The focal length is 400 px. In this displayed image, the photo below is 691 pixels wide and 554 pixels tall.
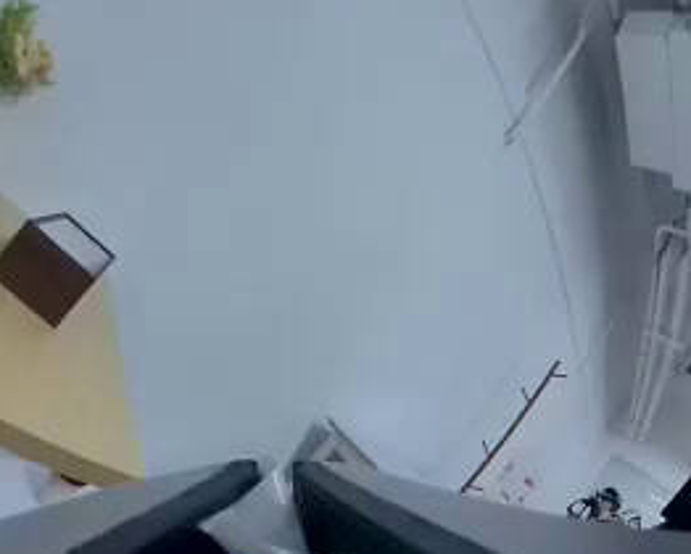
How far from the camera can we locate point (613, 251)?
2827 millimetres

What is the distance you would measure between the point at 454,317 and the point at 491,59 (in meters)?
1.036

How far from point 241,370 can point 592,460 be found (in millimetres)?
5435

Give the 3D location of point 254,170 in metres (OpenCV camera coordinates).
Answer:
(-0.224, -0.270, 0.958)

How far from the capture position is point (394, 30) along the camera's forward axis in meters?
1.081

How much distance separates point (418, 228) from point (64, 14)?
3.903ft

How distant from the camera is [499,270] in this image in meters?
1.814

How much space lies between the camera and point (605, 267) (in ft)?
9.214

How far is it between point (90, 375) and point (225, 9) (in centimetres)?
83.0

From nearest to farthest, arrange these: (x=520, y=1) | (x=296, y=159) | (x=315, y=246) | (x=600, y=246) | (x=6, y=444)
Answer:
(x=6, y=444) < (x=296, y=159) < (x=315, y=246) < (x=520, y=1) < (x=600, y=246)

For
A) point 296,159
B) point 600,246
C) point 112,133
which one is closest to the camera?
point 112,133

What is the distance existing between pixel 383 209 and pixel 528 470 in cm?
268.1

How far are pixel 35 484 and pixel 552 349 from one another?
280.9cm

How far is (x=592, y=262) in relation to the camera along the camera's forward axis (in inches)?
101.63

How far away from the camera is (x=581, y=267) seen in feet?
8.128

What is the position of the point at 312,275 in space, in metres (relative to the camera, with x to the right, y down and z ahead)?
(-0.096, -0.004, 1.172)

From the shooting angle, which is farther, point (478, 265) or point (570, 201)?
point (570, 201)

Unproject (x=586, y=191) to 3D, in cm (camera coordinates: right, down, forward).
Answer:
(142.9, -49.1, 221.0)

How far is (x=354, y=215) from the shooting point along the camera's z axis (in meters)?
1.198

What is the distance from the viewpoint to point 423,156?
4.267 feet

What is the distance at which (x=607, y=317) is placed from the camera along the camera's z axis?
3242 millimetres

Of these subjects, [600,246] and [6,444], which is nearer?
[6,444]
